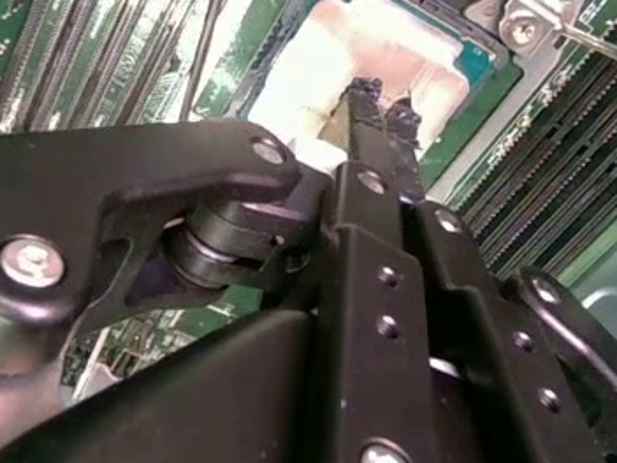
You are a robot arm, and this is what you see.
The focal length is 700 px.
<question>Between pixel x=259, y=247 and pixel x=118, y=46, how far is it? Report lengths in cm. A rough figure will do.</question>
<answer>roughly 8 cm</answer>
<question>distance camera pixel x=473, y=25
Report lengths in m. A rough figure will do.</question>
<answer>Its depth is about 0.16 m.</answer>
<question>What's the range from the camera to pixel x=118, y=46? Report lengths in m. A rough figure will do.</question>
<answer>About 0.16 m from the camera.</answer>
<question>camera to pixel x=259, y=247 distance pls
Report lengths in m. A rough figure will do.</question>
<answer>Its depth is about 0.11 m.</answer>
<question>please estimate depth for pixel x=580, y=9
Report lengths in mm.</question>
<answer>Roughly 160 mm from the viewpoint.</answer>
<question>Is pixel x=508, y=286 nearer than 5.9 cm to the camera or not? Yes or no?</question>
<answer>no</answer>
